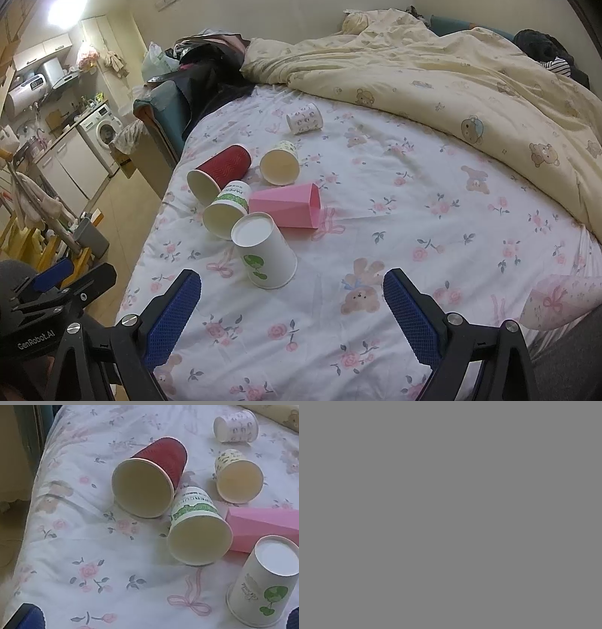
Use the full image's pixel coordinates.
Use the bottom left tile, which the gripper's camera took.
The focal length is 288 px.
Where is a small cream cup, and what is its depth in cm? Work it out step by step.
Position in the image: (237, 475)
Edges: (221, 498), (248, 460)
Apparent span = sqrt((248 - 221)^2 + (498 - 460)^2) = 47 px
Actual span ≈ 6.8 cm
Depth = focal length * actual span / apparent span = 288 * 6.8 / 47 = 41.7 cm
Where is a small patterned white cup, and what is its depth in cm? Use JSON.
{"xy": [235, 426], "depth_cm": 52.4}
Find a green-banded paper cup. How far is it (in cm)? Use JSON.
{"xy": [197, 527], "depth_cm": 31.0}
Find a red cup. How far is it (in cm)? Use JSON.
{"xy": [152, 481], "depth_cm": 35.7}
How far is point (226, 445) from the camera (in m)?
0.549
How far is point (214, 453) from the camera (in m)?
0.525
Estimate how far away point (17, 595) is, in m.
0.277
